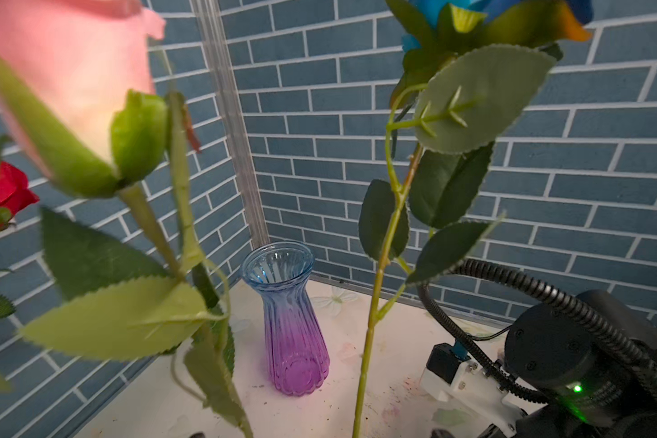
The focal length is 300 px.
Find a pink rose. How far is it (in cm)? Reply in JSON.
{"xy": [50, 53], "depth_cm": 7.5}
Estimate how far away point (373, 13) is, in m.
0.453
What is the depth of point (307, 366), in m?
0.470
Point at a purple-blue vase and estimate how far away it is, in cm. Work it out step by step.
Pixel: (294, 330)
Edges: (272, 243), (311, 393)
Apparent size = √((311 - 272)² + (393 - 243)²) = 155 px
True size ≈ 23.4 cm
Distance from the camera = focal length · true size / apparent size = 300 · 23.4 / 155 = 45.3 cm
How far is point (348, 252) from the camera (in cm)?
73.3
